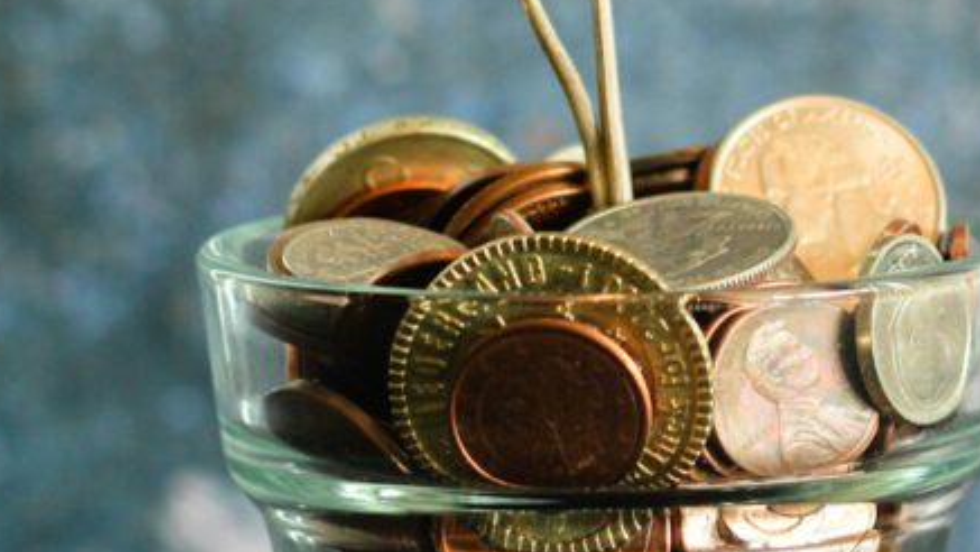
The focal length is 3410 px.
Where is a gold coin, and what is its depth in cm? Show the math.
Location: (568, 297)
Endpoints: (400, 322), (709, 411)
Apparent span = sqrt((709 - 400)^2 + (411 - 322)^2) = 322 px
Physical span: about 3.1 cm
Distance from the camera = focal length * physical span / apparent span = 3410 * 3.1 / 322 = 32.8 cm
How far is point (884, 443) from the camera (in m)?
0.345
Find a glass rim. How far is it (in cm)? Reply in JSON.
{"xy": [241, 268], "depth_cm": 34.4}
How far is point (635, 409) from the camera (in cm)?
32.2
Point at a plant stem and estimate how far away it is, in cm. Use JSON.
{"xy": [543, 30], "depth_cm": 36.1}
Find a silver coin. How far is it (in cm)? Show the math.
Location: (696, 236)
Endpoints: (568, 230), (794, 243)
Apparent span = sqrt((794 - 568)^2 + (243 - 230)^2) = 226 px
Physical span: about 2.2 cm
Distance from the camera = focal length * physical span / apparent span = 3410 * 2.2 / 226 = 33.2 cm
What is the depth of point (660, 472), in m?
0.326
